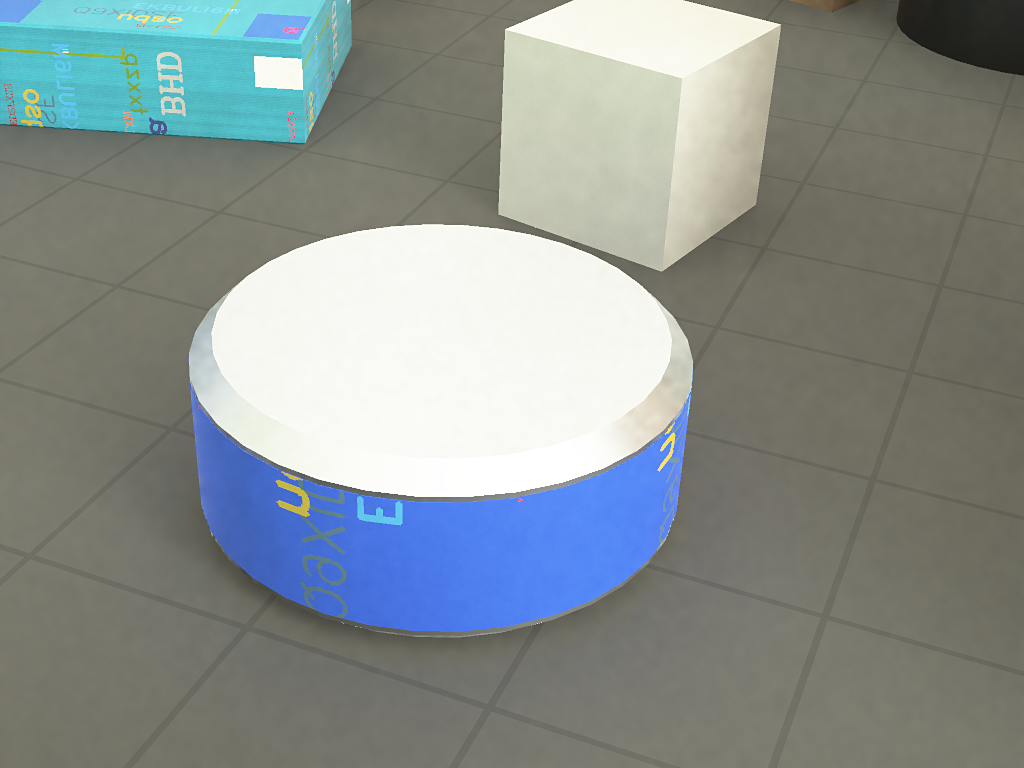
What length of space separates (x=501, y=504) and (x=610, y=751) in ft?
0.129

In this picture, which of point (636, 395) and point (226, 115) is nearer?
point (636, 395)

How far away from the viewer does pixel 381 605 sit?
22.4 cm

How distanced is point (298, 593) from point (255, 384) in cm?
3.4

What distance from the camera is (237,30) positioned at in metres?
0.383

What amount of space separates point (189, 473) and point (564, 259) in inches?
3.11

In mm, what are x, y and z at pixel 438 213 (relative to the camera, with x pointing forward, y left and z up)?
(362, 18, 42)

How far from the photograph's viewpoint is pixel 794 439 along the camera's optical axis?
0.283m

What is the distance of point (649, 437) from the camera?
227mm

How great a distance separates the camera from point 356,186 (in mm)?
373

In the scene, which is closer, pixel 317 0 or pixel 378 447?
pixel 378 447

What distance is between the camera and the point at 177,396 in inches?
11.33

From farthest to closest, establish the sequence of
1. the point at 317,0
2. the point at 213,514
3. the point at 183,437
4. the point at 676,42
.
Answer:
the point at 317,0, the point at 676,42, the point at 183,437, the point at 213,514

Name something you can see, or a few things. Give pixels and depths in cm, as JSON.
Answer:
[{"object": "can", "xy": [439, 428], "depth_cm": 22.0}]

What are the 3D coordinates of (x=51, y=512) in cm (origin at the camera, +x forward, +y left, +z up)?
(25.5, 8.1, -2.3)

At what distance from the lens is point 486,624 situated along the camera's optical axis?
22.7 centimetres

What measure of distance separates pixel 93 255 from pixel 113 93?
7.2 cm

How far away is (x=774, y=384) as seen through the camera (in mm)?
300
